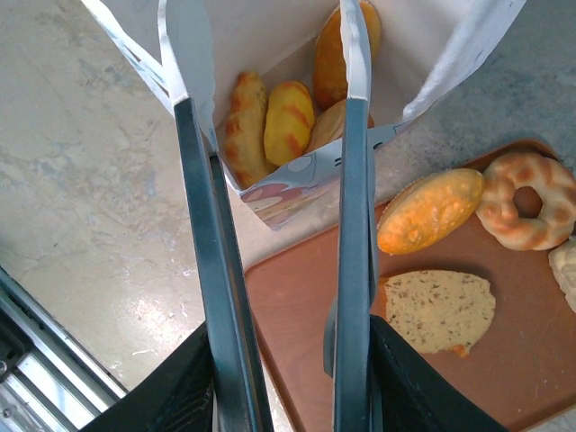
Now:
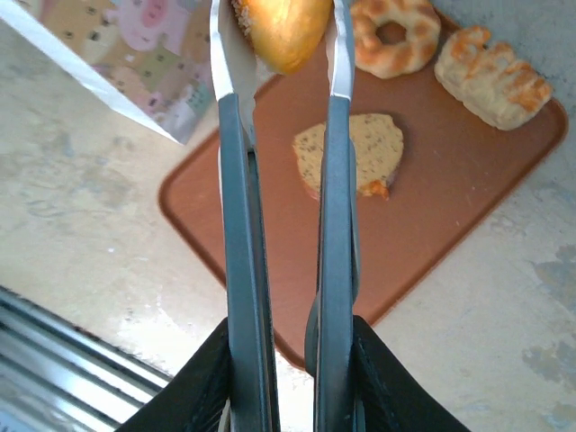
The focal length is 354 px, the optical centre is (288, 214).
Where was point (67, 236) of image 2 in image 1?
[128, 282]
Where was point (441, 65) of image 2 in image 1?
[564, 258]
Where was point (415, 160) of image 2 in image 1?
[499, 334]
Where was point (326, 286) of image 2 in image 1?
moved
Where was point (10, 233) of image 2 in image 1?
[66, 257]
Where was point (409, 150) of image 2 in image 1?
[498, 322]
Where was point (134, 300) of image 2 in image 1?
hidden
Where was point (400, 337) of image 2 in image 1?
out of view
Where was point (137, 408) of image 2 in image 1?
out of view
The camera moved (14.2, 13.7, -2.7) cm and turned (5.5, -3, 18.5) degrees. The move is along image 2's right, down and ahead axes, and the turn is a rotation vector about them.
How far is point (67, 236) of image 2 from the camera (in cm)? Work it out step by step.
Same point in image 1: (128, 282)
Lens distortion: small
Corrected for the turn = (128, 282) rotated by (-5.5, 3, -18.5) degrees = (180, 361)
Shift in y = 361 - 236 = 125 px
Pixels from centre = 361 - 214 = 147 px
Depth = (focal length * move down - pixels from centre * move ahead) / shift = (354 * 13.7 - 147 * (-2.7)) / 125 = (4849.8 - (-396.9)) / 125 = 5246.7 / 125 = 42.0 cm
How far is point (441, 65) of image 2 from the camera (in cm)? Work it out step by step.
Same point in image 1: (564, 258)
Lens distortion: small
Corrected for the turn = (564, 258) rotated by (-5.5, 3, -18.5) degrees = (601, 197)
Shift in x = 601 - 441 = 160 px
Pixels from centre = 601 - 288 = 313 px
Depth = (focal length * move right - pixels from centre * move ahead) / shift = (354 * 14.2 - 313 * (-2.7)) / 160 = (5026.8 - (-845.1)) / 160 = 5871.9 / 160 = 36.7 cm
